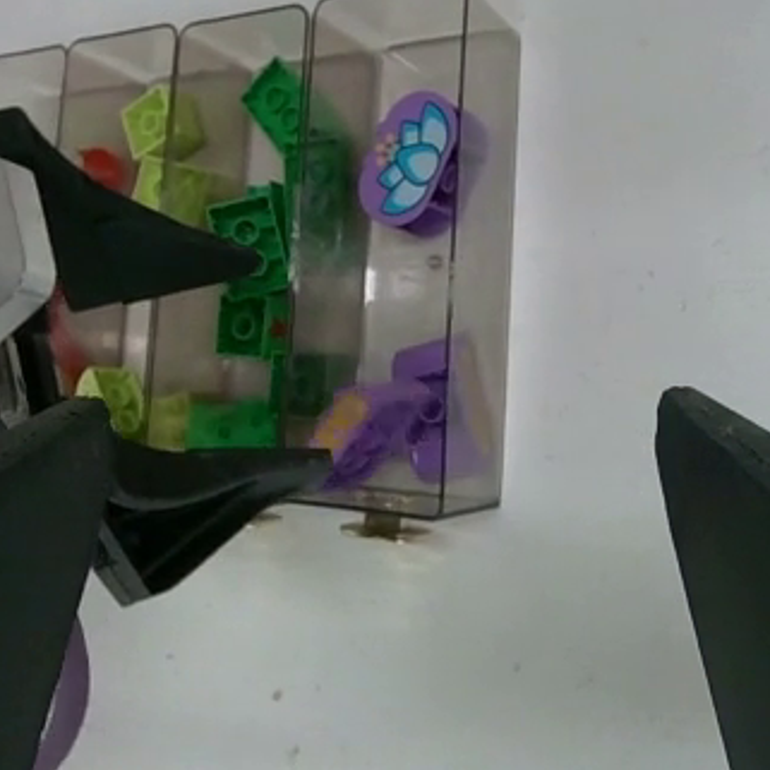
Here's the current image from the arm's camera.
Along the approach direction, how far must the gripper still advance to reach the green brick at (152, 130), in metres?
0.321 m.
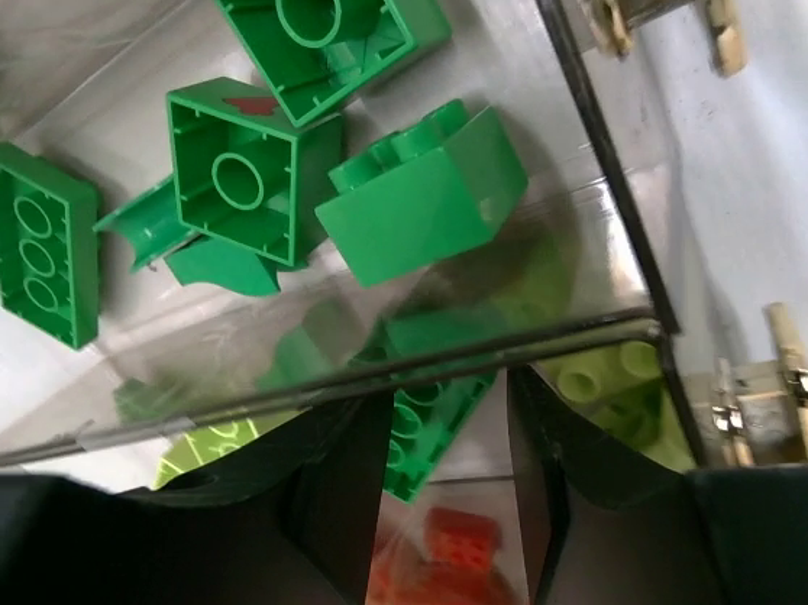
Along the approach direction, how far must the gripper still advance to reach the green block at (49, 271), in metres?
0.047 m.
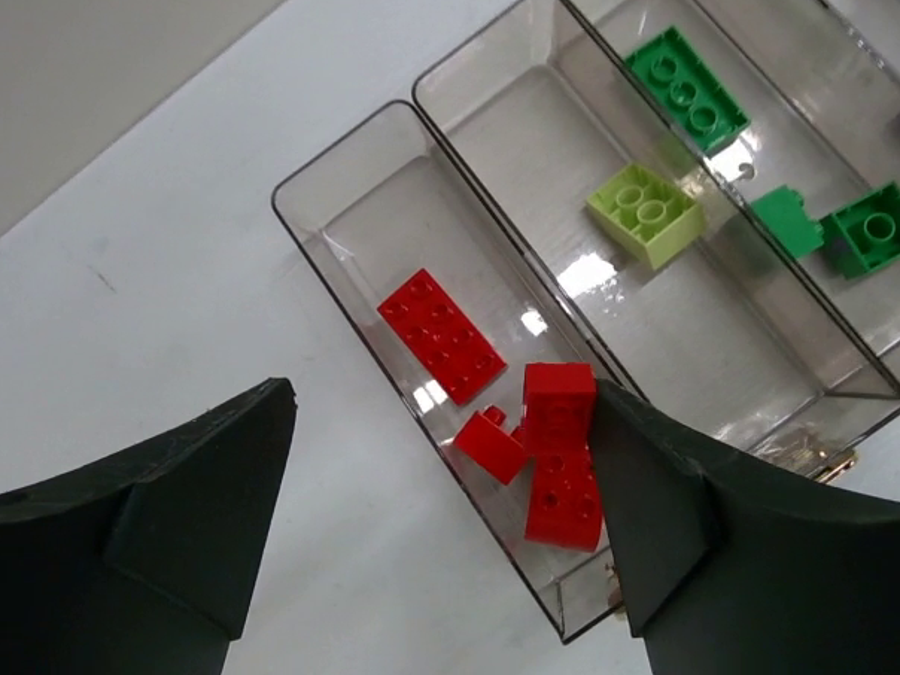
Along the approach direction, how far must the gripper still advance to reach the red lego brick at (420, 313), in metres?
0.103 m.
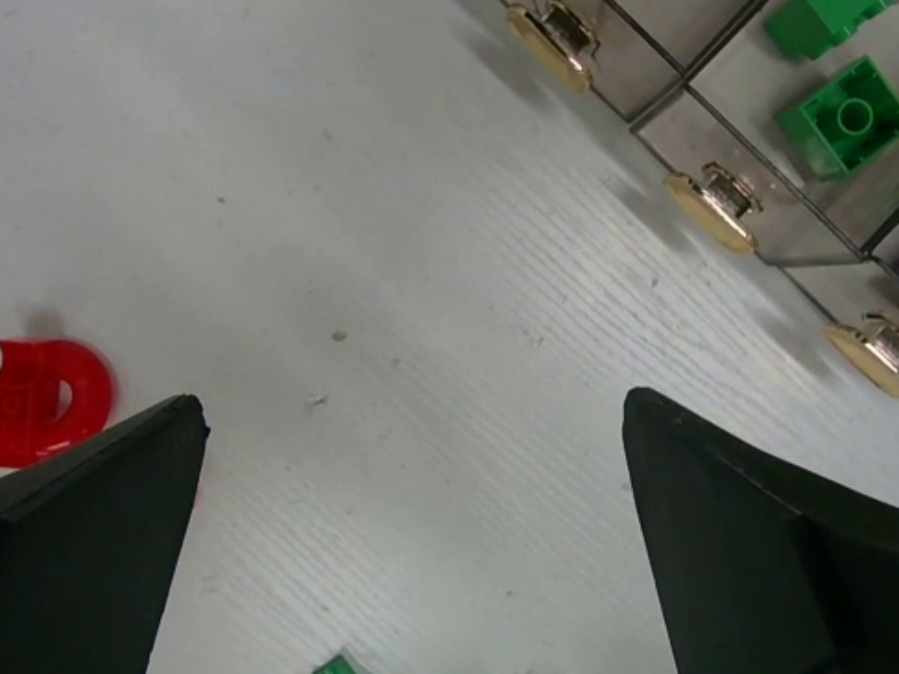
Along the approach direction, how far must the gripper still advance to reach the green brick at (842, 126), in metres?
0.139 m.
